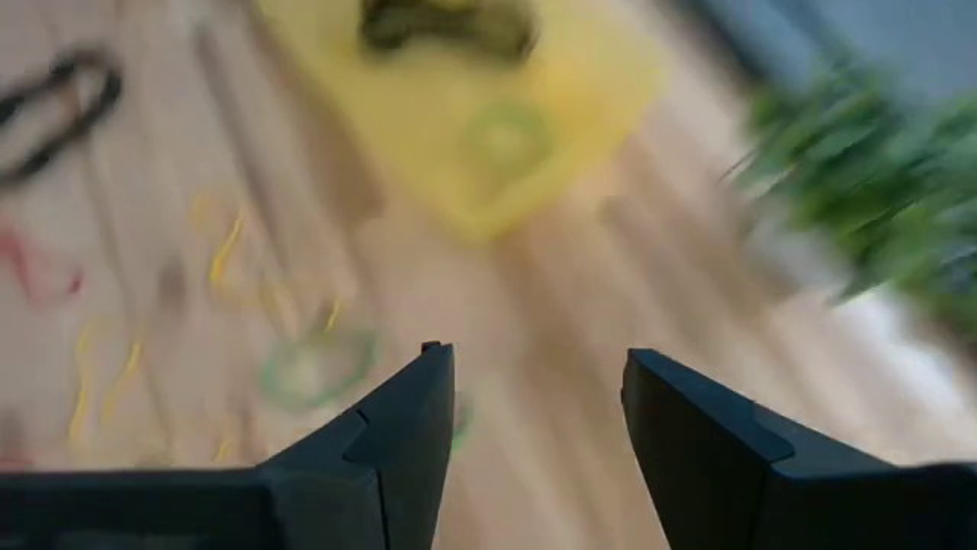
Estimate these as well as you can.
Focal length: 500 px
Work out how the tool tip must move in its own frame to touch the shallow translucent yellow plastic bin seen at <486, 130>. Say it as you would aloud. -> two centimetres left, three centimetres up and thirty centimetres forward
